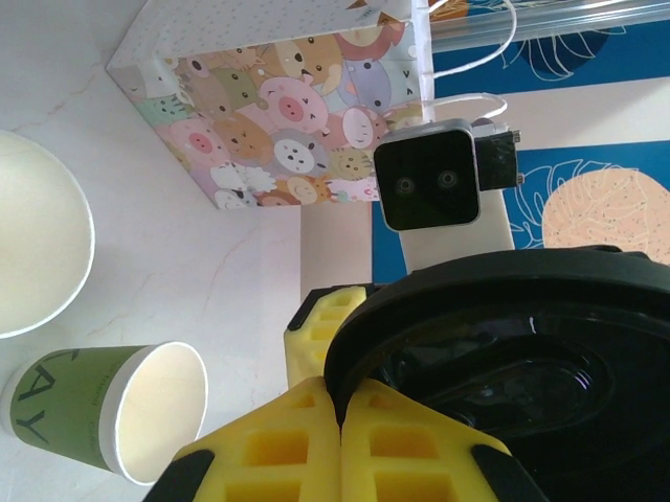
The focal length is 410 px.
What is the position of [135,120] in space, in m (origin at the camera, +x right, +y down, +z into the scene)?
(-0.191, -0.124, 0.390)

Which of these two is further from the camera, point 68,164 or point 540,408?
point 68,164

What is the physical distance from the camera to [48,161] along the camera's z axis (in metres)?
0.192

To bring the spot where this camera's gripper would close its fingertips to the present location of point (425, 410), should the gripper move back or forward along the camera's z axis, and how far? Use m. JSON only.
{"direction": "back", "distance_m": 0.018}

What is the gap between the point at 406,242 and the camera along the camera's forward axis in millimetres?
196

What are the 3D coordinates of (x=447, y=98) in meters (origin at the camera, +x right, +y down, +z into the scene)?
(0.095, -0.129, 0.348)

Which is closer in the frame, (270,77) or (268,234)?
(270,77)

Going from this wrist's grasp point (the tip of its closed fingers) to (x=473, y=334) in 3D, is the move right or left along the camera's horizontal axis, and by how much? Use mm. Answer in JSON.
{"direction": "right", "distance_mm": 28}

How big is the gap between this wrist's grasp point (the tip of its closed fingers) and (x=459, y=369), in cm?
2.7

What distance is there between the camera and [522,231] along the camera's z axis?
2.524ft

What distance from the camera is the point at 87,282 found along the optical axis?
33.5 centimetres

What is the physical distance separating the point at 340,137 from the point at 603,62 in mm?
655

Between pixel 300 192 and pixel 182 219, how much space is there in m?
0.134

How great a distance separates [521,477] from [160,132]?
17.22 inches

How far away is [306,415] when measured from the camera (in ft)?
0.243

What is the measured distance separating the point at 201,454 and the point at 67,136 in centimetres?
34.3

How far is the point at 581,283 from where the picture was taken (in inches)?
2.37

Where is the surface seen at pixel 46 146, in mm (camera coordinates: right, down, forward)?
(-215, -77, 303)

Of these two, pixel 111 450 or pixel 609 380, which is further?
pixel 111 450

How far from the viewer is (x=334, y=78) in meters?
0.322

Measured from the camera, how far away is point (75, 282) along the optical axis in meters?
0.205

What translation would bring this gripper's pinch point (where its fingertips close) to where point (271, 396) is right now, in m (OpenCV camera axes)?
(-0.105, 0.203, 0.573)

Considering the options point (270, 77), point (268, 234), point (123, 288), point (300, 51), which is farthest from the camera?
point (268, 234)

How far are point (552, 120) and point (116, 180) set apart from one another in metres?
0.744

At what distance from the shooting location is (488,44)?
0.801 metres

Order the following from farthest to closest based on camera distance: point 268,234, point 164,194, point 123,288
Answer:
point 268,234, point 164,194, point 123,288

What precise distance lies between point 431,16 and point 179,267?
0.663m
